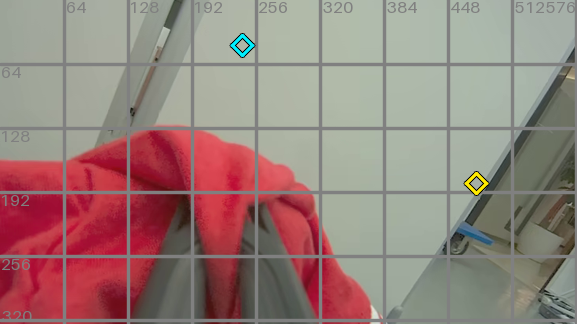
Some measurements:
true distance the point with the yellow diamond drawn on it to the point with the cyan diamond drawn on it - 84 cm
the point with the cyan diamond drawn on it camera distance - 66 cm
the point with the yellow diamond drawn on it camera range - 119 cm
